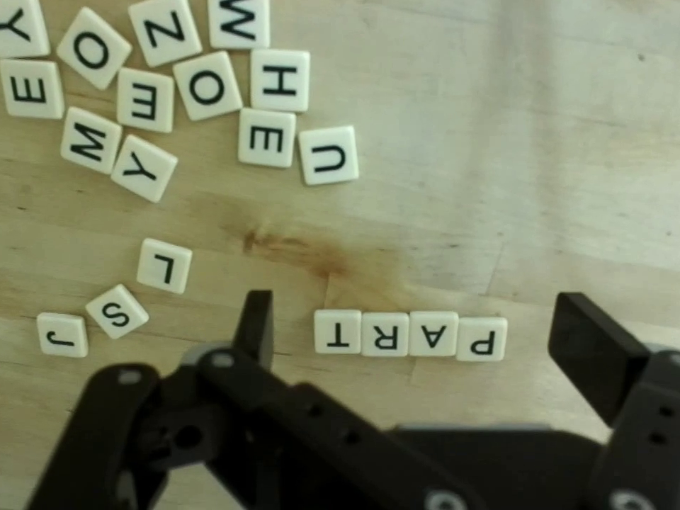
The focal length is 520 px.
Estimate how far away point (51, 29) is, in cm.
16.9
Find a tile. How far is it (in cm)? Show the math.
Location: (95, 50)
Edge pixels: (76, 70), (111, 26)
Apparent size = sqrt((111 - 76)^2 + (70 - 26)^2) = 56 px
Actual size ≈ 1.9 cm
Depth = focal length * actual size / apparent size = 520 * 1.9 / 56 = 17.6 cm
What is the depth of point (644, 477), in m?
0.073
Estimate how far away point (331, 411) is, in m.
0.091
